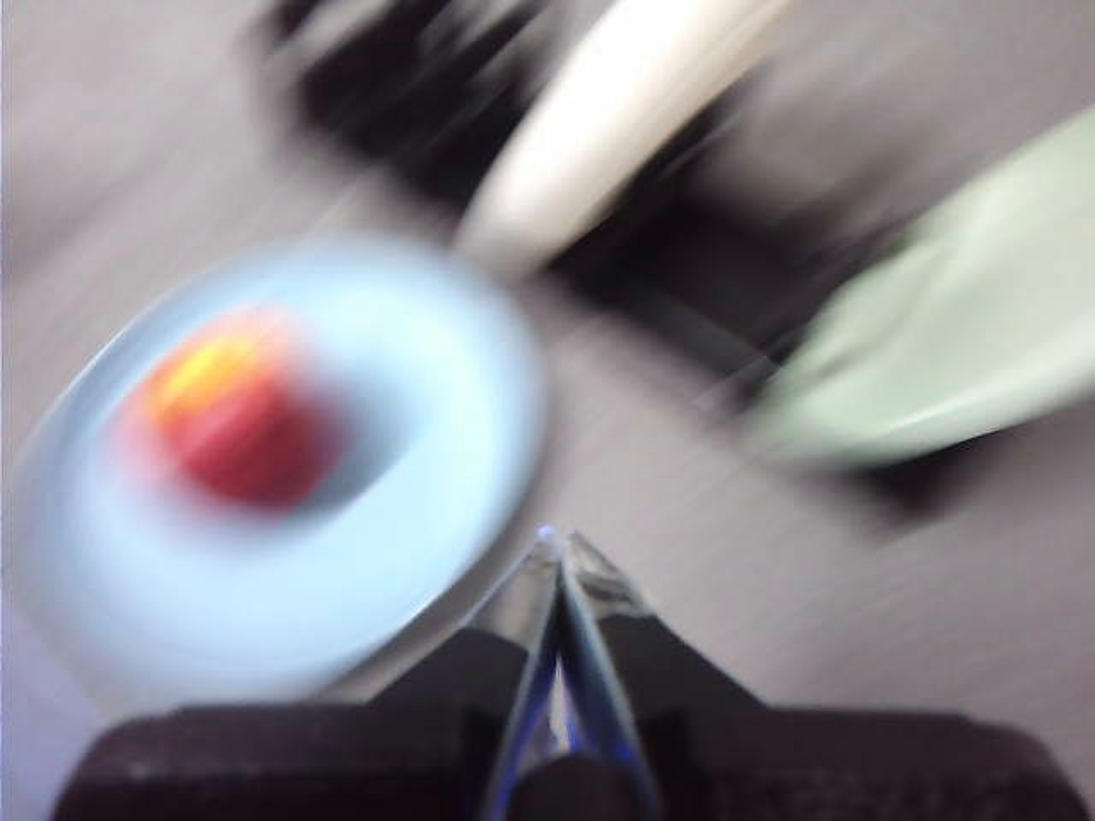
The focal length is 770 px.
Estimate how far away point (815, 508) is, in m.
0.328
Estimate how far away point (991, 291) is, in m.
0.310
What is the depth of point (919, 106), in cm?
47.3
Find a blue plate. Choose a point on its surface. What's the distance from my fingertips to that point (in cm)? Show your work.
Where the fingertips would meet: pixel (560, 557), depth ≈ 13.4 cm
Blue plate: pixel (173, 597), depth ≈ 30.2 cm
Forward = object depth − fingertip depth = 30.2 − 13.4 = 16.8 cm
Right of the fingertips ≈ -15.1 cm
Down from the fingertips ≈ 4.8 cm
Total distance = √(forward² + right² + down²) = √(16.8² + (-15.1)² + 4.8²) = 23.1 cm
